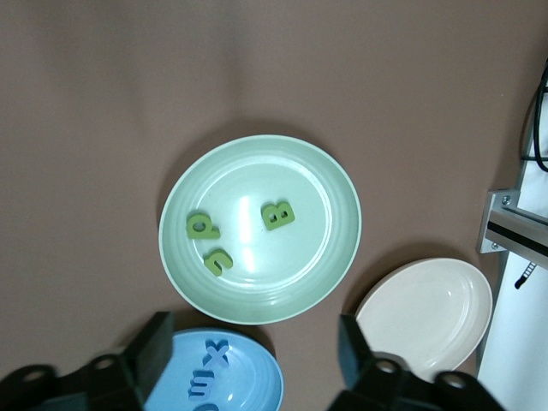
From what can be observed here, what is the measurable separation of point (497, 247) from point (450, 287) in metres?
0.077

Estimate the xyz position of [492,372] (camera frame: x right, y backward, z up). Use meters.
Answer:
(0.330, -0.502, -0.249)

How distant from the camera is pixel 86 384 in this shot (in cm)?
9.9

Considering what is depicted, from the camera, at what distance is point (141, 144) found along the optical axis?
0.292 meters

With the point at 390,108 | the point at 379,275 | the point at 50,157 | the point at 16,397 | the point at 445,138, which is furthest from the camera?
the point at 379,275

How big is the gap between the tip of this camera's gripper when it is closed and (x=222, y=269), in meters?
0.181

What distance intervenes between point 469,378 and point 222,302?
0.885 ft

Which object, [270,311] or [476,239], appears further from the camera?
[476,239]

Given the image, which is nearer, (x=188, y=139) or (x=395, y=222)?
(x=188, y=139)

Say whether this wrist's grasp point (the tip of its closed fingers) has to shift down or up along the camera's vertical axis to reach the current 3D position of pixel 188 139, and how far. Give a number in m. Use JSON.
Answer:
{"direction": "up", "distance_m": 0.125}

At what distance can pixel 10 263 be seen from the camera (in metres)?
0.300

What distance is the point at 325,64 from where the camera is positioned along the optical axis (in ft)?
1.002

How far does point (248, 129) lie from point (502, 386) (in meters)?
0.559

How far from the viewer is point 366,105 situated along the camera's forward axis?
326mm

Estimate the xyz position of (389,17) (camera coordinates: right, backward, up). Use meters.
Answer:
(0.104, -0.304, 0.177)

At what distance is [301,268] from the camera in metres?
0.360

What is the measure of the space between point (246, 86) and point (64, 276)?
24.8 cm

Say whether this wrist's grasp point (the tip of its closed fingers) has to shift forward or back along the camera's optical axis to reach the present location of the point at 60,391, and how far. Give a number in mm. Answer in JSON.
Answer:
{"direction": "back", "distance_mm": 63}

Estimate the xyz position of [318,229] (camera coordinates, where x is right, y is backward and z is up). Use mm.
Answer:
(44, -350, -22)

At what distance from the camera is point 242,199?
12.66 inches

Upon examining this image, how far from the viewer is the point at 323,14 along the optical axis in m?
0.291

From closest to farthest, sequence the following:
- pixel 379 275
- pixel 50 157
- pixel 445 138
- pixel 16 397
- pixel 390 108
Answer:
pixel 16 397
pixel 50 157
pixel 390 108
pixel 445 138
pixel 379 275

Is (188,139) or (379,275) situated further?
(379,275)

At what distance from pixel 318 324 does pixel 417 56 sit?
1.021ft

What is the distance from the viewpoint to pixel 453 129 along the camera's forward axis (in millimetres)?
356

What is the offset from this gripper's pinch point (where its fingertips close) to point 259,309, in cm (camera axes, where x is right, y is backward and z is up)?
(-0.8, -18.7, -4.4)

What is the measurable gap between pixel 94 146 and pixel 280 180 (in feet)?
0.549
